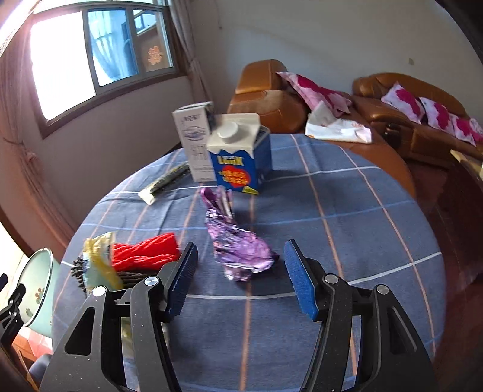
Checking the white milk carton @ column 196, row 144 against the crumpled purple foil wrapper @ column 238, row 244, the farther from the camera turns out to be the white milk carton.
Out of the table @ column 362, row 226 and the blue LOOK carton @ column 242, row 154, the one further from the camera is the blue LOOK carton.
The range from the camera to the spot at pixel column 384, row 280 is 12.6 centimetres.
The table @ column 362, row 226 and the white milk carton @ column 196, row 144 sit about 26.1 centimetres from each other.
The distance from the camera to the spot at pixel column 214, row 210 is 21.2 centimetres.
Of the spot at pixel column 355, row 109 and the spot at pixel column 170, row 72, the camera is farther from the spot at pixel column 170, row 72.
